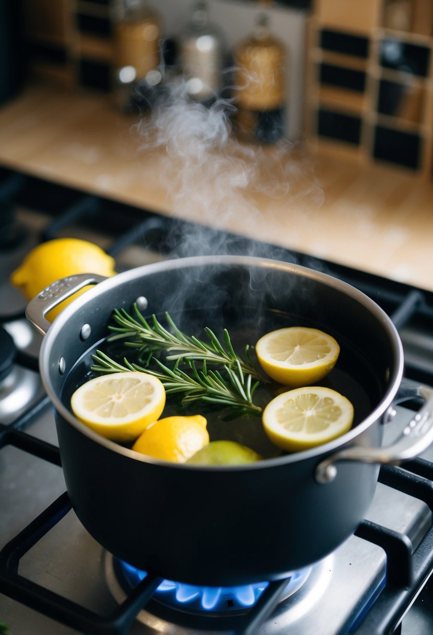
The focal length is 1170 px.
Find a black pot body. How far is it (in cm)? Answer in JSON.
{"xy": [236, 496], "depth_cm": 69.4}
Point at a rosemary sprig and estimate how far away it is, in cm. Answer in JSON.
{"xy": [193, 382], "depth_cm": 81.4}
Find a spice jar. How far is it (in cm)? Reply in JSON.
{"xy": [259, 85], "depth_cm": 124.5}
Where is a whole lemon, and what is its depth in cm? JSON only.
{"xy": [59, 267], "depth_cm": 100.0}
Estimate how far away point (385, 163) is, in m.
1.272
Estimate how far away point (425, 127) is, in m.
1.204
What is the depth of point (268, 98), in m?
1.260
